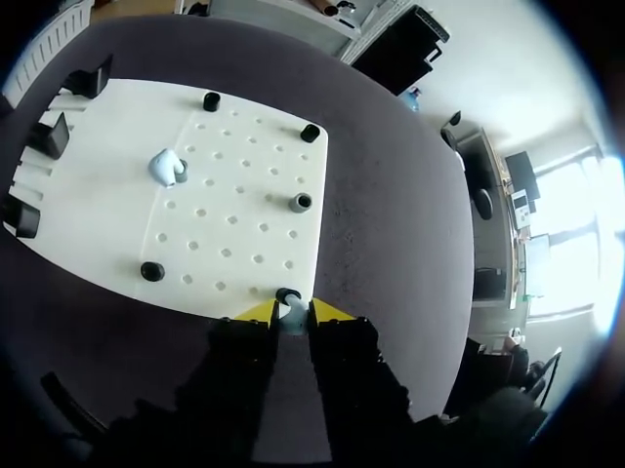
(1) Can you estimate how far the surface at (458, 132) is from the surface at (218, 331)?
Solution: Approximately 258.7 centimetres.
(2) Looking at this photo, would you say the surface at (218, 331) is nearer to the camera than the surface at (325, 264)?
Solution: Yes.
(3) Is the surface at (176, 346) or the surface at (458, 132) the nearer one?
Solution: The surface at (176, 346).
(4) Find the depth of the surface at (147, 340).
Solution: Approximately 8.7 centimetres.
